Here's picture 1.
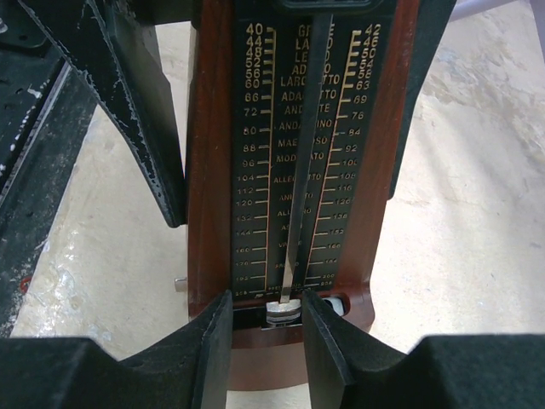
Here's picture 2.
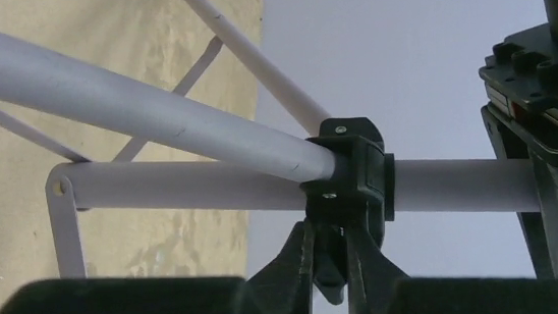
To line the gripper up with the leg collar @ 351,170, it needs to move 0.3 inches to the right.
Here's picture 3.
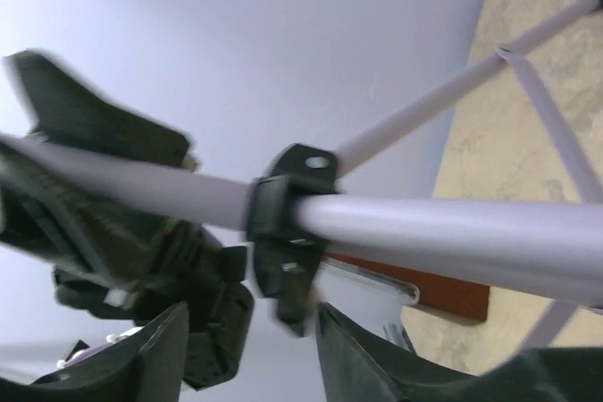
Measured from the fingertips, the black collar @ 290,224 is 1.7 inches away.
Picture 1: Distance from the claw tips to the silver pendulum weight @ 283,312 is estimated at 0.3 inches.
